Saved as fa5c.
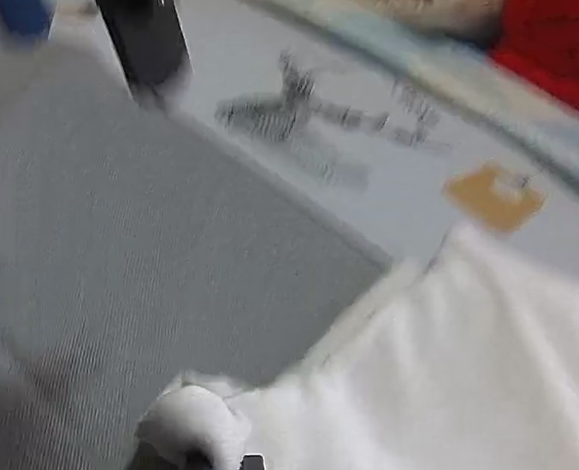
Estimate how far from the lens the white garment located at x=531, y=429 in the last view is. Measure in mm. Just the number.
249
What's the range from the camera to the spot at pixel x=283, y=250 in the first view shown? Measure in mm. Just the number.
328
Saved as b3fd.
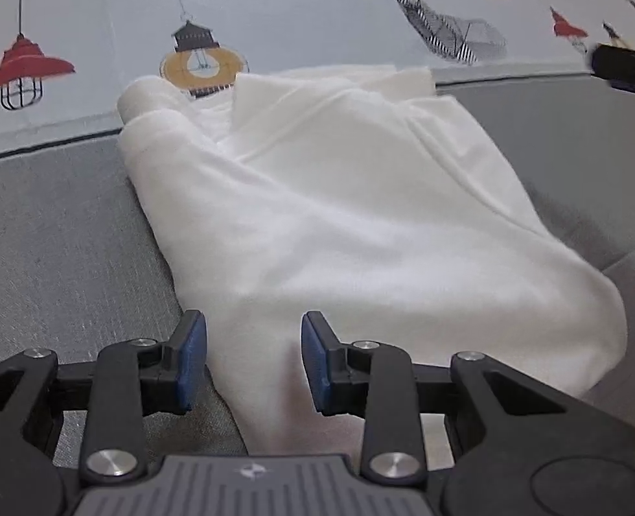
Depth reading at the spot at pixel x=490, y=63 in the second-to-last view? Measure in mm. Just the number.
886
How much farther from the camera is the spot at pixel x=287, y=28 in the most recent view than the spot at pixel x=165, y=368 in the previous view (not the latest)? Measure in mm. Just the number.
131
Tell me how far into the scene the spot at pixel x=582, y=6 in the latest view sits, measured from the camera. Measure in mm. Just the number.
570
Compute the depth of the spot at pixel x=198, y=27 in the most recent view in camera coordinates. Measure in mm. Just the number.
341
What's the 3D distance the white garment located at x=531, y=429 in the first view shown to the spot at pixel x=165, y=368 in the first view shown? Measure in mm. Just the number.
154
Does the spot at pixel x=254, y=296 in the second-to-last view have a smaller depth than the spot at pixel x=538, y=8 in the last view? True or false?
true
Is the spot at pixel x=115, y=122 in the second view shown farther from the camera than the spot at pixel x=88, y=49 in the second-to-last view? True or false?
false
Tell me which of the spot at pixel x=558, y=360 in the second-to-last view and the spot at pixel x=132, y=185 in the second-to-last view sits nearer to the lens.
spot at pixel x=558, y=360 in the second-to-last view
